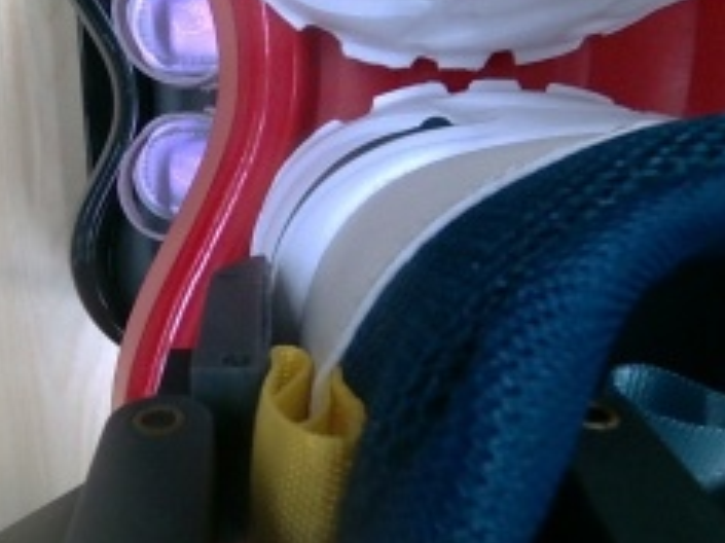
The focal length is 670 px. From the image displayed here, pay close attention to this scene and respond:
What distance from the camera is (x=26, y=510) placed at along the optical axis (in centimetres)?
43.4

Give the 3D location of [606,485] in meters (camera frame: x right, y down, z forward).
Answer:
(0.023, 0.020, 0.066)

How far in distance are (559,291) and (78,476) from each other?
1.507 ft

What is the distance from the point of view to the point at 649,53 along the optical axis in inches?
5.10

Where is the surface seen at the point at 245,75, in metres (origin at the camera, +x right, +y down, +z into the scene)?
(-0.024, -0.040, 0.136)

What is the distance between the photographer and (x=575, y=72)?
0.403 feet

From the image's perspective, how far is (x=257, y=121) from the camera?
5.17 inches

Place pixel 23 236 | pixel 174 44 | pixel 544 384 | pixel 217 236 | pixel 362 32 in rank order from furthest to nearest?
pixel 23 236, pixel 174 44, pixel 217 236, pixel 362 32, pixel 544 384

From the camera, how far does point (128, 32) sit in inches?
11.46

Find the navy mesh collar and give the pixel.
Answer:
(550, 368)

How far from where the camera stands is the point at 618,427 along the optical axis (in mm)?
76

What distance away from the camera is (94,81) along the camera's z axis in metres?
0.401

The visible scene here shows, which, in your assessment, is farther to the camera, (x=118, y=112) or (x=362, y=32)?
(x=118, y=112)

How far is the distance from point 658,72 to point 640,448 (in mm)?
84

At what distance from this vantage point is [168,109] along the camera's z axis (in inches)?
12.40

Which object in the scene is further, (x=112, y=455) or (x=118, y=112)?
(x=118, y=112)

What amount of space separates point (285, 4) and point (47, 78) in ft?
1.056

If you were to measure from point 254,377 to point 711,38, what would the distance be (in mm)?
103
